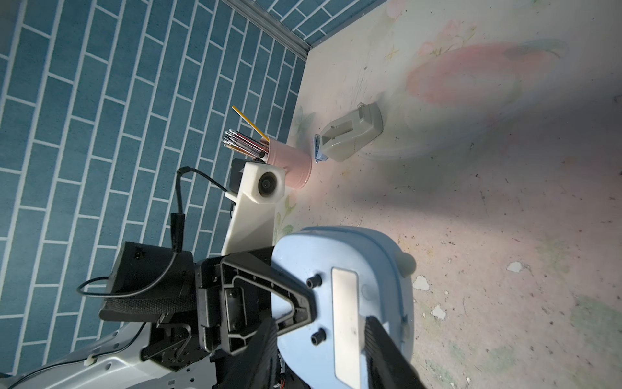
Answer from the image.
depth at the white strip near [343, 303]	11.6 cm
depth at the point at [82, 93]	44.0 cm
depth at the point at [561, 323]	19.2 cm
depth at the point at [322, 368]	12.6 cm
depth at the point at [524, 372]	20.4 cm
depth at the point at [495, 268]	23.4 cm
